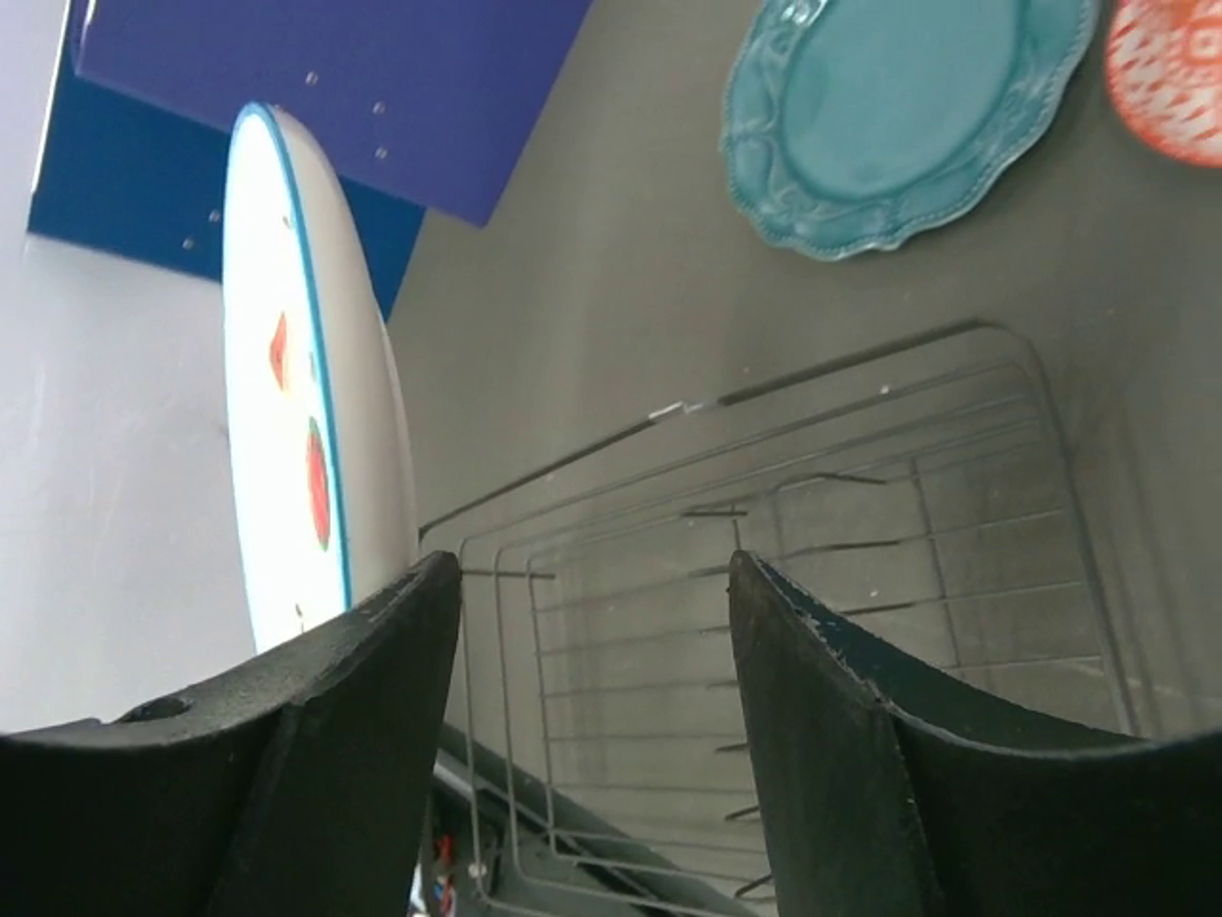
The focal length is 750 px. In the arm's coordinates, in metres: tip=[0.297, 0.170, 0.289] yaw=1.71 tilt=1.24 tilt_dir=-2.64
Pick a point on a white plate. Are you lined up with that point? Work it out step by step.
White plate: at (350, 539)
Where the gripper would land, going straight down: (1030, 600)
Error right in the picture ≈ -0.016 m
Error up in the picture ≈ 0.003 m
Picture right, in the arm's axes = (cos(yaw), sin(yaw)) = (cos(1.71), sin(1.71)) = (-0.139, 0.990)
Picture up, in the arm's axes = (-sin(yaw), cos(yaw)) = (-0.990, -0.139)
Move = error right × picture right + error up × picture up = -0.016 × (-0.139, 0.990) + 0.003 × (-0.990, -0.139) = (-0.001, -0.016) m
New position = tip + move = (0.297, 0.170) + (-0.001, -0.016) = (0.296, 0.154) m
Distance to move = √((-0.001)² + (-0.016)²) = 0.016 m
Lined up (within 0.02 m)? 0.016 < 0.02, so yes
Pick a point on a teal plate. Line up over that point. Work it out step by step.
Teal plate: at (875, 115)
Where the gripper would land, going straight down: (1030, 600)
Error right in the picture ≈ -0.045 m
Error up in the picture ≈ 0.266 m
Picture right, in the arm's axes = (cos(yaw), sin(yaw)) = (cos(1.71), sin(1.71)) = (-0.139, 0.990)
Picture up, in the arm's axes = (-sin(yaw), cos(yaw)) = (-0.990, -0.139)
Move = error right × picture right + error up × picture up = -0.045 × (-0.139, 0.990) + 0.266 × (-0.990, -0.139) = (-0.257, -0.082) m
New position = tip + move = (0.297, 0.170) + (-0.257, -0.082) = (0.040, 0.088) m
Distance to move = √((-0.257)² + (-0.082)²) = 0.270 m
Already lined up (within 0.02 m)? 0.270 ≥ 0.02, so no
